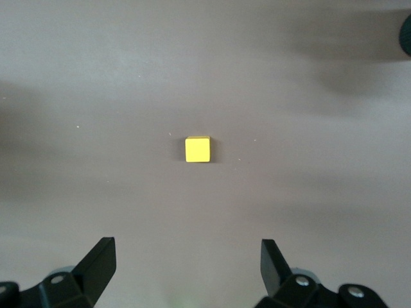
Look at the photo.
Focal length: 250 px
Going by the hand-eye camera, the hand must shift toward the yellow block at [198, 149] up.
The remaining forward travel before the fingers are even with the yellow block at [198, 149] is 0.36 meters.
